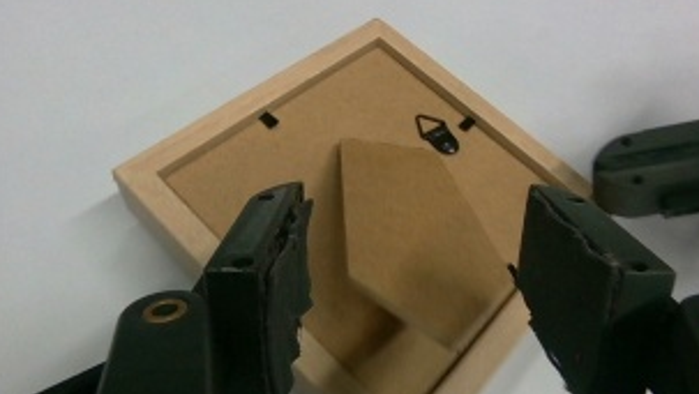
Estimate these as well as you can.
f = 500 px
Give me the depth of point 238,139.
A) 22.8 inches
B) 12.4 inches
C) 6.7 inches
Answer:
C)
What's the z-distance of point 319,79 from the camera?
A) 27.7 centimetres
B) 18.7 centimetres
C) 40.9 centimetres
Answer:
B)
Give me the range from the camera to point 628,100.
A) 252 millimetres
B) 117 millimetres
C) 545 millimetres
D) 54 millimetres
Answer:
A)
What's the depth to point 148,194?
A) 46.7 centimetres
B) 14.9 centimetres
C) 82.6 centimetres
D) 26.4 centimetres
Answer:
B)
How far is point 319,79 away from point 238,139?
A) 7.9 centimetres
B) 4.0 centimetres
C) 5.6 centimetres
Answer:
B)
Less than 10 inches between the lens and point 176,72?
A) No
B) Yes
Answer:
B)
